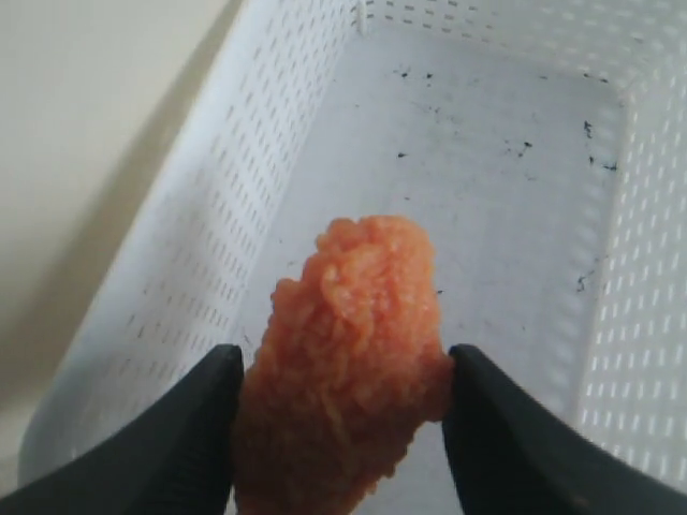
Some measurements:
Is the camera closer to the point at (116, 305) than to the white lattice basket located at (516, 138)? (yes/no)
Yes

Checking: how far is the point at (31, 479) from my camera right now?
102mm

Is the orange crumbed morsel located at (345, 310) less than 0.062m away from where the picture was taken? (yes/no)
No

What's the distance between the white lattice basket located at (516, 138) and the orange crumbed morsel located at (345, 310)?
154mm

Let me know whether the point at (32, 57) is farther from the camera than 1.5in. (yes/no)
Yes

